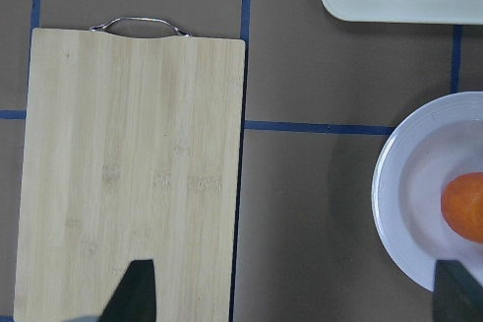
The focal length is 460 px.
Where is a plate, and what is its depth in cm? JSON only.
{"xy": [471, 131], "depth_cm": 49.8}
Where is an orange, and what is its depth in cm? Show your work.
Location: (482, 208)
Edges: (481, 172), (481, 242)
Size in pixels = 242 - 172 = 70 px
True size ≈ 6.9 cm
Depth = focal length * true size / size in pixels = 460 * 6.9 / 70 = 45.3 cm
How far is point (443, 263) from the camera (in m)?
0.142
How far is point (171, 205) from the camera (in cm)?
51.5
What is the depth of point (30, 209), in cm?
51.9
